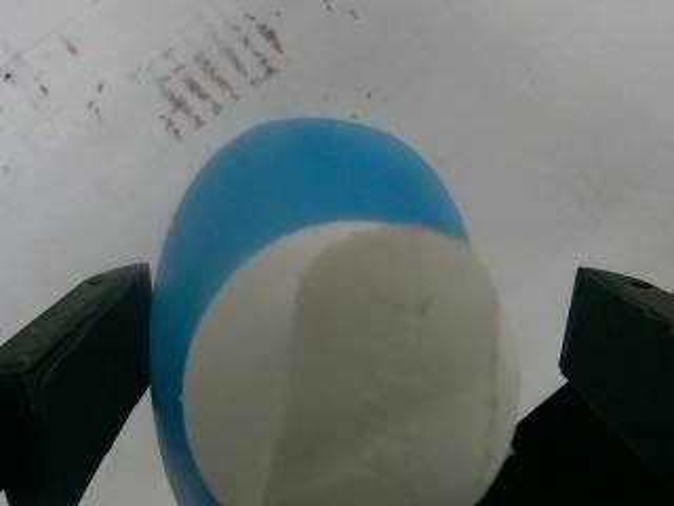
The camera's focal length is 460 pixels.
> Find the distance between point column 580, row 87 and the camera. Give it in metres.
~0.254 metres
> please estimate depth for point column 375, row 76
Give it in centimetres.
~23.5 centimetres
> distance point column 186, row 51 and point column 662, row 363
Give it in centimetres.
~22.3 centimetres
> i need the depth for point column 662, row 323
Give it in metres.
~0.074 metres
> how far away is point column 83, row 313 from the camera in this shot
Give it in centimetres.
~7.3 centimetres
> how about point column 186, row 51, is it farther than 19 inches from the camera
No
